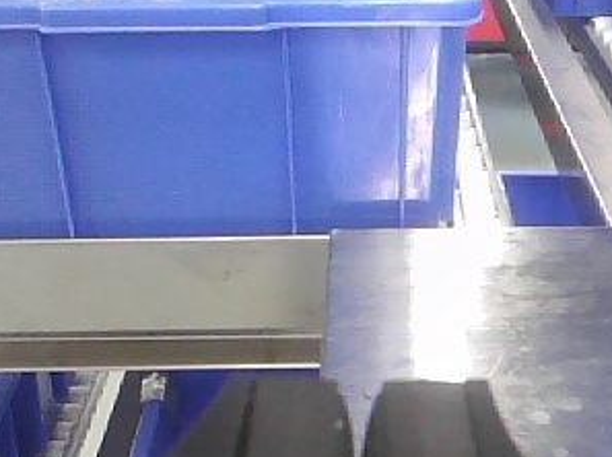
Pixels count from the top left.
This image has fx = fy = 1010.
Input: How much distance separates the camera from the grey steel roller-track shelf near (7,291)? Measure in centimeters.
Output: It's 62.2 cm away.
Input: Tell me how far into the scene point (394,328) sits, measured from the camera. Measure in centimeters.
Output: Its depth is about 46.7 cm.
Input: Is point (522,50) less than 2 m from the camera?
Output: Yes
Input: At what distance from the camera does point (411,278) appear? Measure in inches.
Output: The depth is 20.2 in.
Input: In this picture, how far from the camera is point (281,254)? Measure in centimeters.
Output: Maybe 59.8 cm.
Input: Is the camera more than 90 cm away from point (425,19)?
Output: No
